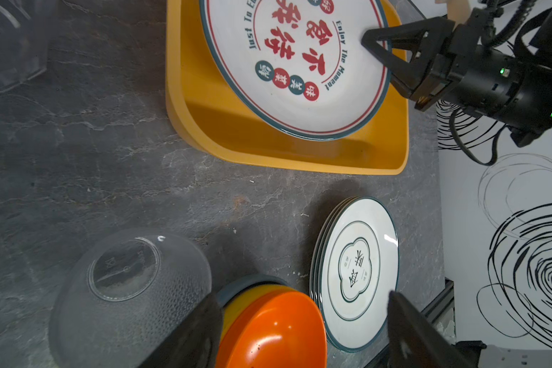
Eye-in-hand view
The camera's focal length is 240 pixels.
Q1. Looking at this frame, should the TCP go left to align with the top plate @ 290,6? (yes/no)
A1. Yes.

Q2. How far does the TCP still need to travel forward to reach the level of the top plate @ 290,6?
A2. 0.214 m.

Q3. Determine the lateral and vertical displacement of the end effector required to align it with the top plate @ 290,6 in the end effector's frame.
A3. Left 0.011 m and up 0.113 m.

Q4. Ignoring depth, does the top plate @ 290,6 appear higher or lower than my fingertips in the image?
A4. Higher.

